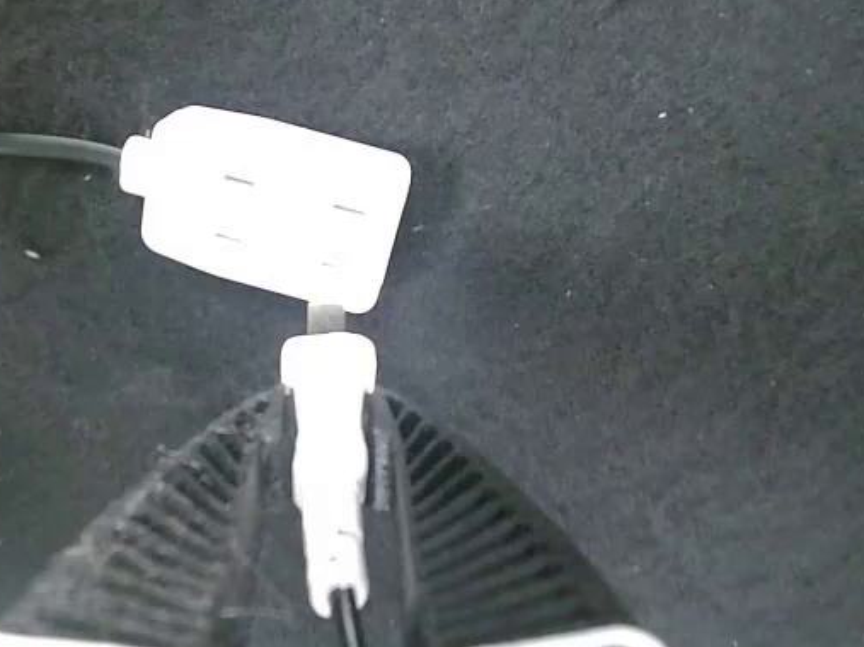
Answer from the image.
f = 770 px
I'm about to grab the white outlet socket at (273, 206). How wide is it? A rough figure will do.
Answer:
3 centimetres.
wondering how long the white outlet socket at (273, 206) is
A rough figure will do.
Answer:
6 centimetres.
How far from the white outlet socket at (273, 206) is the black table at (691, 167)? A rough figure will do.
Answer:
8 centimetres.
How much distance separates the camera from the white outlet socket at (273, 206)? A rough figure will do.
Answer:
15 centimetres.
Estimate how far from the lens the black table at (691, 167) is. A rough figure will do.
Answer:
16 centimetres.
